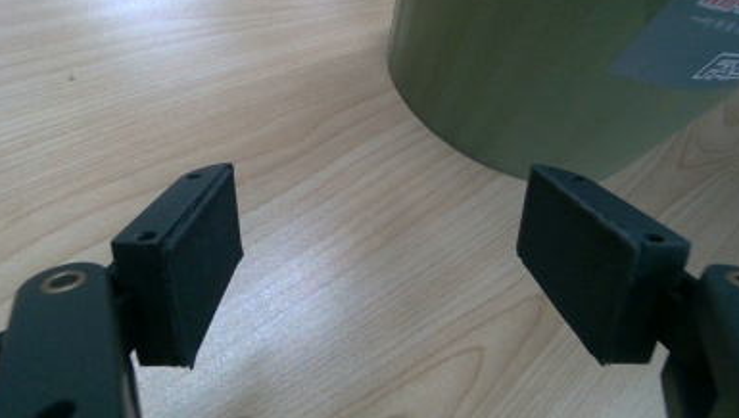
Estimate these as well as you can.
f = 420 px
Need depth of the printed label at (709, 31) from the camera. (Unit: cm)
Answer:
~13.4 cm.
Let me know the depth of the spot at (609, 39). (Unit: cm)
Answer:
~14.2 cm.
Which is the closer of the two, the spot at (98, 114) or the spot at (655, 267)?
Answer:
The spot at (655, 267).
Can you estimate how far the spot at (98, 114) is from the printed label at (709, 31)? (Unit: cm)
Answer:
~23.8 cm.
Camera-to-spot at (686, 117) range? (Unit: cm)
Answer:
~18.0 cm.
